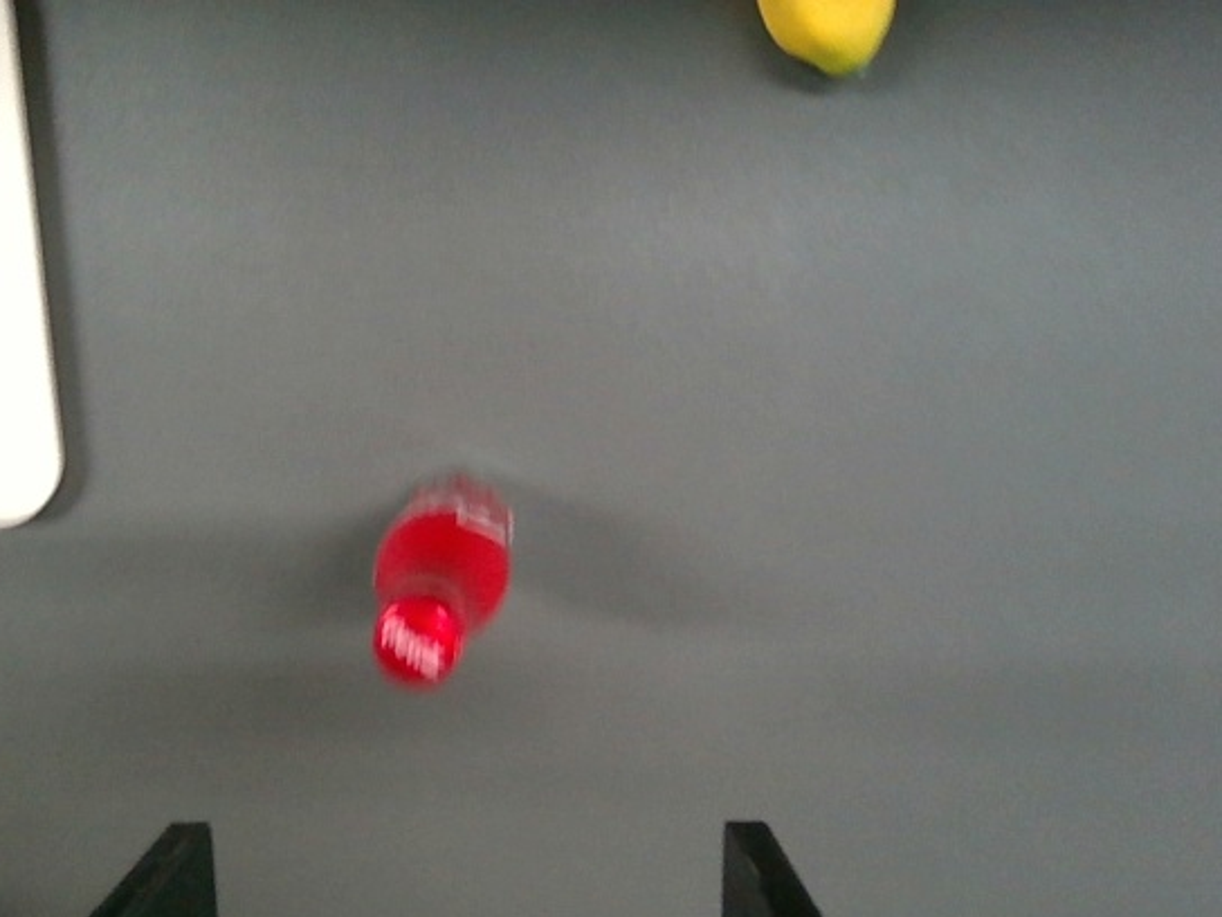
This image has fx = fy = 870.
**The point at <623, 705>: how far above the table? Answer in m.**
0.000 m

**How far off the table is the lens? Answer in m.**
0.413 m

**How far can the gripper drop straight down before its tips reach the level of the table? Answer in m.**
0.274 m

